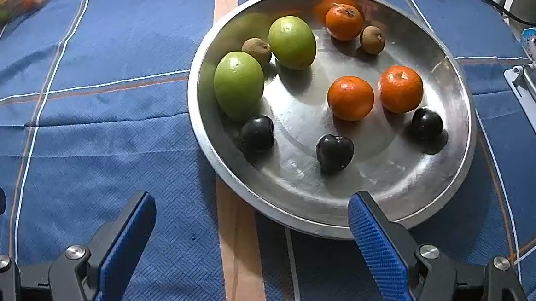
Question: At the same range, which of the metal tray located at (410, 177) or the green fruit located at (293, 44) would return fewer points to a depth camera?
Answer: the green fruit

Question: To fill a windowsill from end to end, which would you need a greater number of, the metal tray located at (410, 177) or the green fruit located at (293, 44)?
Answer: the green fruit

